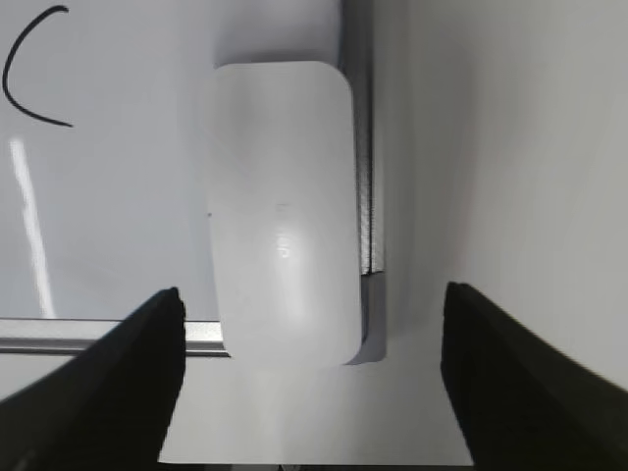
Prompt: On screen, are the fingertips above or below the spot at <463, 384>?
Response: Above.

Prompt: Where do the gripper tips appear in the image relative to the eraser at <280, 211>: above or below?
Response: Below.

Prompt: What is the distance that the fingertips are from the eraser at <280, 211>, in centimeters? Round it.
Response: 10cm.

